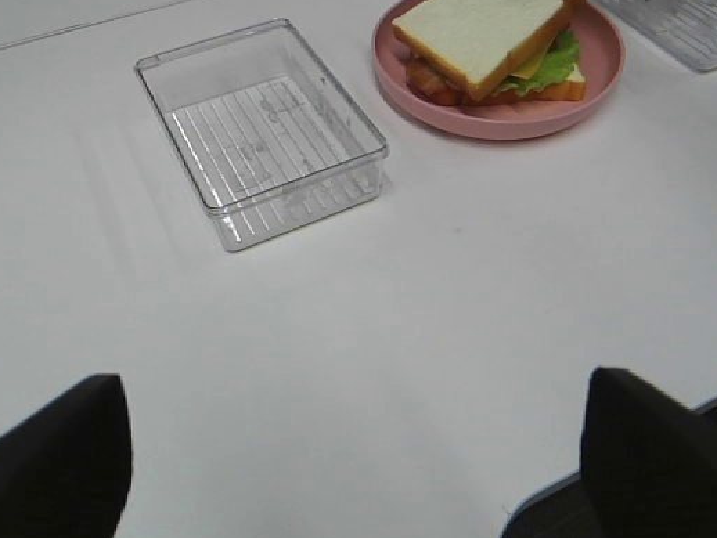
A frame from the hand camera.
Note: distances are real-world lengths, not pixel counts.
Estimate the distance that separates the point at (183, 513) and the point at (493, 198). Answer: Looks like 11.5 in.
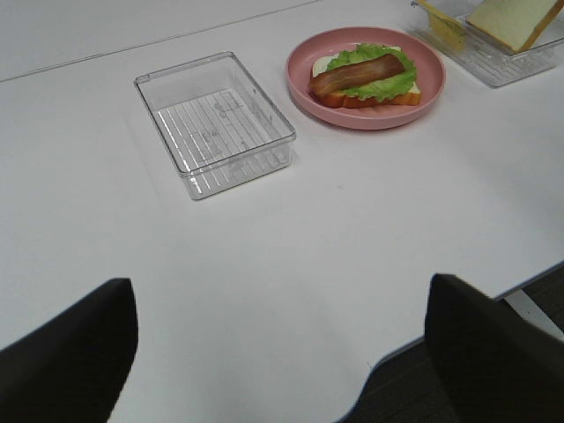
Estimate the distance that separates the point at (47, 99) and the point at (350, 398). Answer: Looks like 21.2 in.
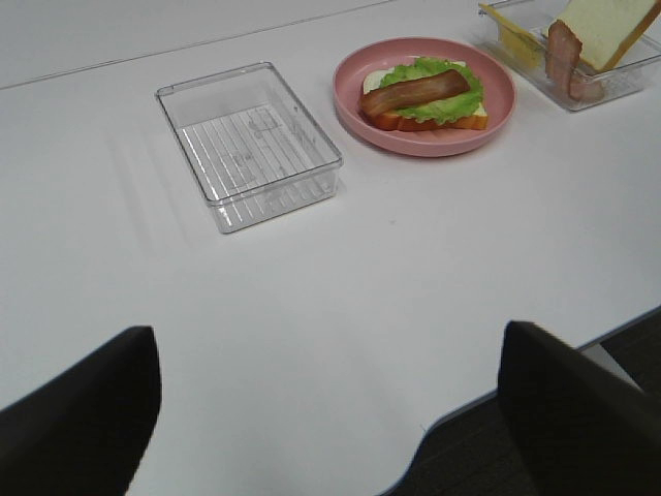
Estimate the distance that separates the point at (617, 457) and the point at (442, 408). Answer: Looks like 12.0 in.
